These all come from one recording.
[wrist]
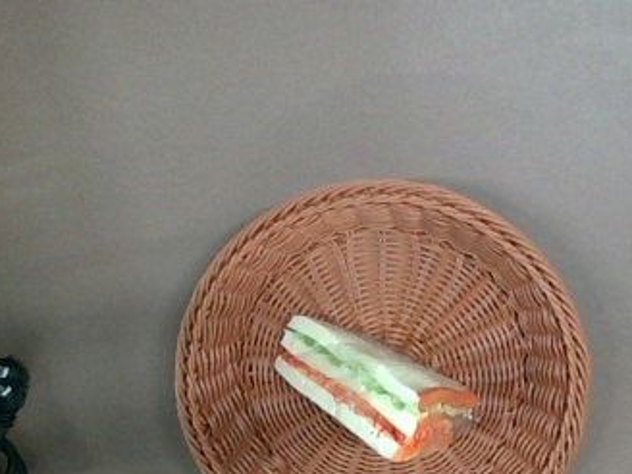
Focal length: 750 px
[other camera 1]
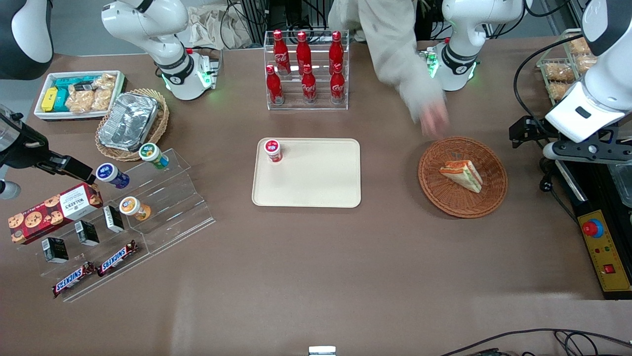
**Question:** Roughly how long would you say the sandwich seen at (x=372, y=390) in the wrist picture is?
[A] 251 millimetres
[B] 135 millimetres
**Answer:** B

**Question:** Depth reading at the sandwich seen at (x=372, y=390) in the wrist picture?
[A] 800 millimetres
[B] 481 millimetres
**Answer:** B

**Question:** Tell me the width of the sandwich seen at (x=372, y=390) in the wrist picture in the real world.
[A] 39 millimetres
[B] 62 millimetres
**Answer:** B

